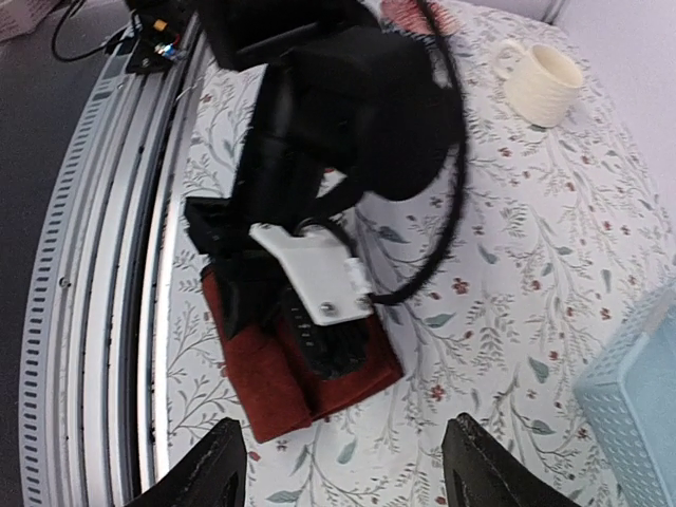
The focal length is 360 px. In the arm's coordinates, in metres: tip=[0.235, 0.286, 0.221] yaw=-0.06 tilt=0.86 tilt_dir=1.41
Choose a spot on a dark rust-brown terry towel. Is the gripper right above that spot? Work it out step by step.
Dark rust-brown terry towel: at (282, 396)
Going straight down, the gripper lands at: (316, 413)
Gap right in the image ~ -0.026 m
Gap up in the image ~ 0.013 m
Image right, in the arm's axes = (cos(yaw), sin(yaw)) = (cos(-0.06), sin(-0.06)) = (0.998, -0.060)
Image up, in the arm's axes = (-sin(yaw), cos(yaw)) = (0.060, 0.998)
Move = gap right * image right + gap up * image up = -0.026 * (0.998, -0.060) + 0.013 * (0.060, 0.998) = (-0.025, 0.015) m
New position = tip + move = (0.235, 0.286) + (-0.025, 0.015) = (0.210, 0.301) m
Distance to move = sqrt((-0.025)**2 + 0.015**2) = 0.029 m
Lined up (within 0.02 m)? 0.029 >= 0.02, so no
